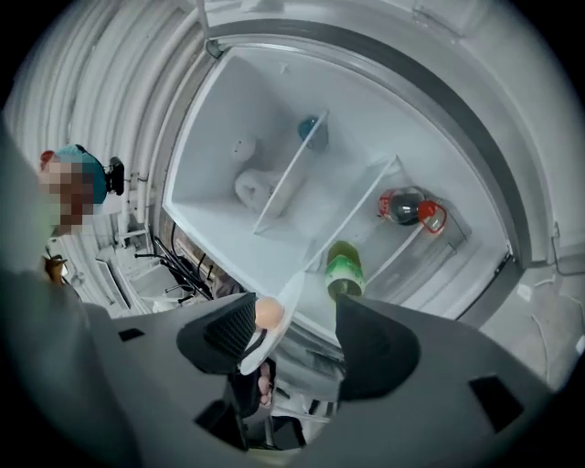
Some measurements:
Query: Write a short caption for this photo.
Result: Gripper reaching toward bottles in a white bin
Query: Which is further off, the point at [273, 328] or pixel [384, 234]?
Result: Pixel [384, 234].
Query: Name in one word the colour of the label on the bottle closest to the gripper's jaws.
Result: Green
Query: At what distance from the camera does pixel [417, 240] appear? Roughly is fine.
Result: Approx. 0.30 m.
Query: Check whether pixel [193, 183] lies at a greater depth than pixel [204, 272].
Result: No.
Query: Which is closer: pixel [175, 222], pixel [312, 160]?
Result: Pixel [175, 222].
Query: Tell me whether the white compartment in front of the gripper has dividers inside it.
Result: Yes, the white compartment is split up by dividers.
